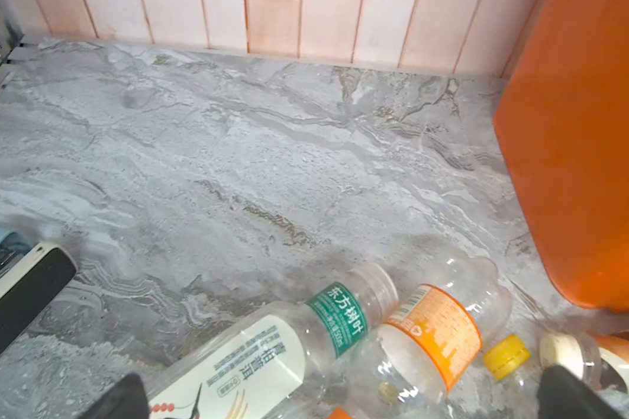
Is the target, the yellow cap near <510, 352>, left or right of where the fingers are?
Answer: Right.
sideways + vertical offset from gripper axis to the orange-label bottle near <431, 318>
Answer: 6.0 cm right; 11.0 cm down.
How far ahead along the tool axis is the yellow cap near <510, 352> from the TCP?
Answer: 12.2 cm.
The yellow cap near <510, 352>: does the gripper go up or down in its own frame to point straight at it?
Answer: Down.
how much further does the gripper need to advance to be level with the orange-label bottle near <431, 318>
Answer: 12.7 cm.
